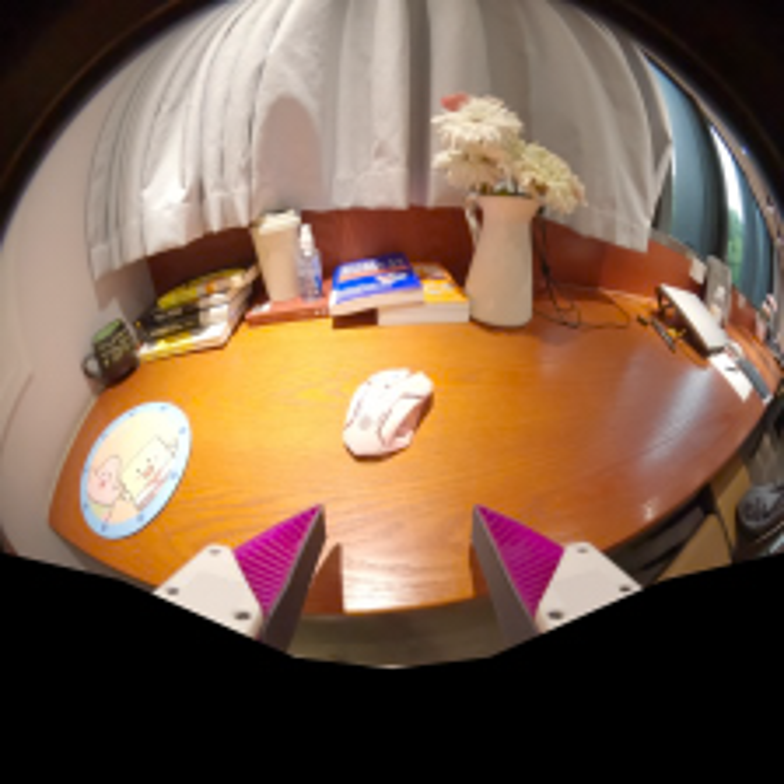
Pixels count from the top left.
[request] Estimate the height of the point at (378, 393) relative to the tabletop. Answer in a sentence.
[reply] Relative to the tabletop, the height of the point at (378, 393) is 3.9 centimetres.
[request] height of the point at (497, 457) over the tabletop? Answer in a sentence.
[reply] The point at (497, 457) is 0.0 centimetres above the tabletop.
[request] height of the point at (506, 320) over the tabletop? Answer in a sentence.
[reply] Measured up from the tabletop, the point at (506, 320) is at 1.7 centimetres.
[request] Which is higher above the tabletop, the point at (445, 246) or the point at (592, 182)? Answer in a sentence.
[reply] Of the point at (445, 246) and the point at (592, 182), the point at (592, 182) is higher.
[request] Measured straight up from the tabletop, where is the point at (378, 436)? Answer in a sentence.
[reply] Relative to the tabletop, the height of the point at (378, 436) is 2.5 centimetres.
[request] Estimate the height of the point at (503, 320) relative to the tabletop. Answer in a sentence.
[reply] The point at (503, 320) is 1.7 centimetres above the tabletop.
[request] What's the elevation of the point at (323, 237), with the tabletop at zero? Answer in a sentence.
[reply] The point at (323, 237) is 11.3 centimetres above the tabletop.
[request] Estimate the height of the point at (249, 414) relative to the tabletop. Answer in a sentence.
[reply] Relative to the tabletop, the height of the point at (249, 414) is 0.0 centimetres.
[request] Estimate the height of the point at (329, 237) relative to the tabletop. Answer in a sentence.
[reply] Measured up from the tabletop, the point at (329, 237) is at 11.2 centimetres.
